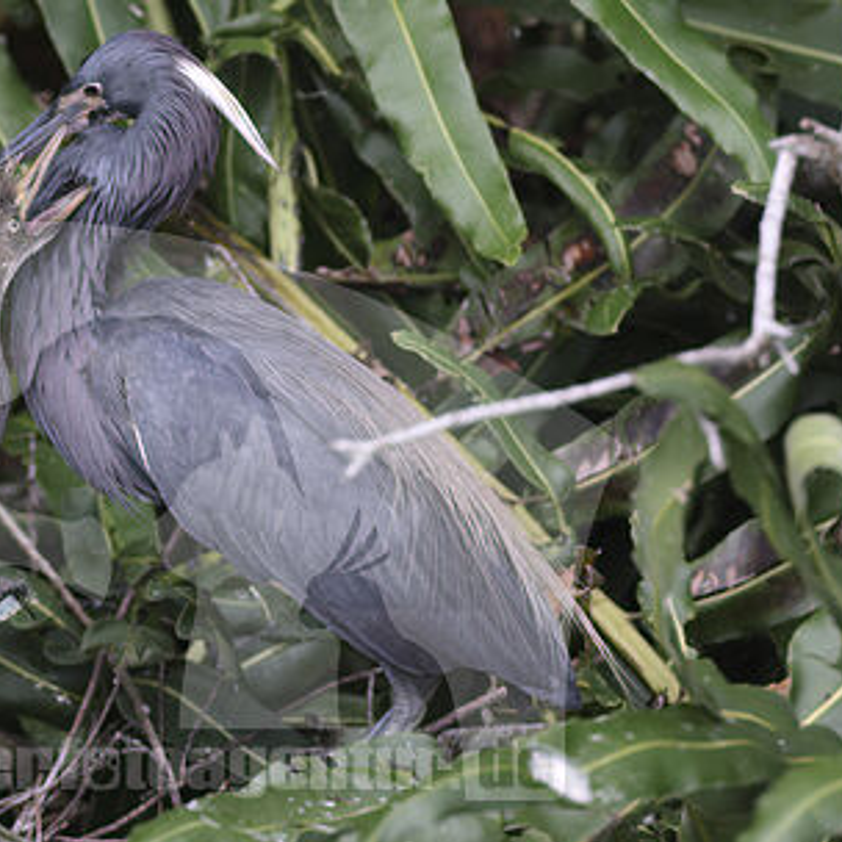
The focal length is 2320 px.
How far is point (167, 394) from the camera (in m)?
1.064
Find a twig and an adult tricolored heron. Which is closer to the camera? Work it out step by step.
Twig: pixel (619, 383), depth ≈ 86.0 cm
Adult tricolored heron: pixel (256, 408), depth ≈ 107.0 cm
Comparison: 86.0 < 107.0
Answer: twig
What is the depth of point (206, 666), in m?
1.265
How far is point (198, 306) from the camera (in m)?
1.107
